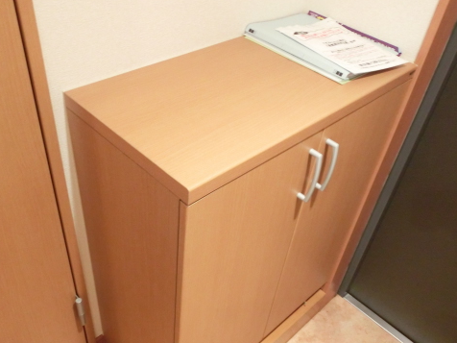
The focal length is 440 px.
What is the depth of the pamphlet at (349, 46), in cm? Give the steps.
Edges: (277, 29), (406, 63)
Actual size ≈ 33.7 cm
Apparent size = √((406 - 277)² + (63 - 29)²) = 133 px
Distance from the camera = focal length · actual size / apparent size = 440 · 33.7 / 133 = 111.5 cm
